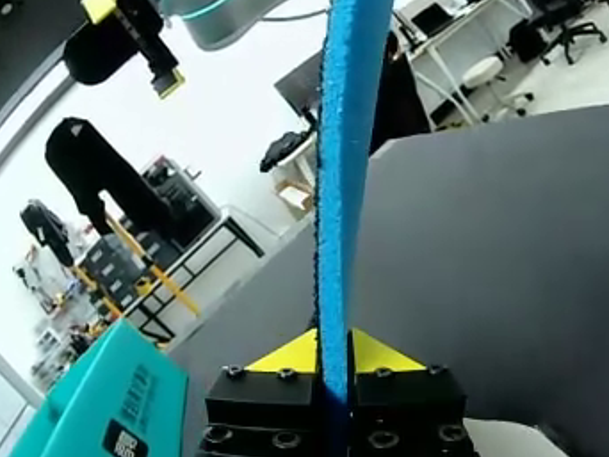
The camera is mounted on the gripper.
I'm trying to tell which is farther from the camera, pixel [48, 155] or the blue insole at [349, 73]. pixel [48, 155]
I'm trying to tell which is farther from the camera, pixel [88, 285] or pixel [105, 157]. pixel [88, 285]
I'm trying to tell which is farther from the camera, pixel [529, 196] or pixel [75, 248]. pixel [75, 248]
Please compute the straight-line distance between pixel [48, 155] and the blue insole at [349, 73]. I need it in metres. Leave out the unit. 2.27
what depth is pixel [50, 280] at
I need it in metres. Leave out the unit. 2.89
